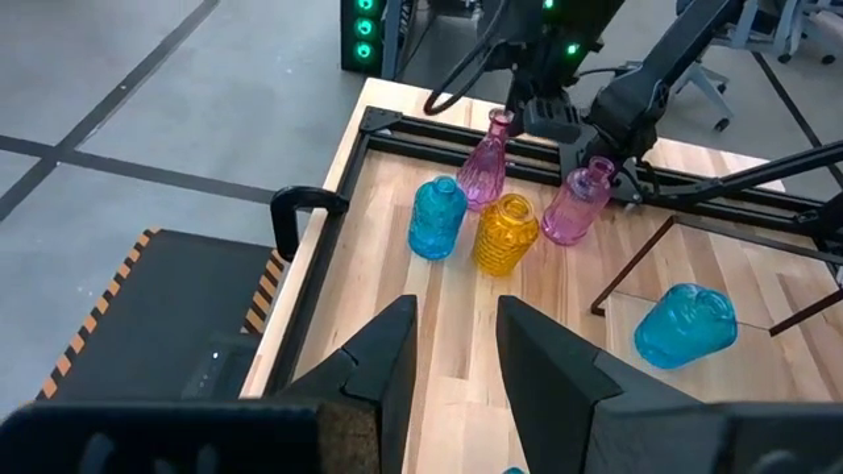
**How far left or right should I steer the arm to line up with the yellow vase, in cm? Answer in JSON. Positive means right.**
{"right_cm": 8.4}

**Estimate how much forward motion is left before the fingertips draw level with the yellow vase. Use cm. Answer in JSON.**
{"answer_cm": 36.9}

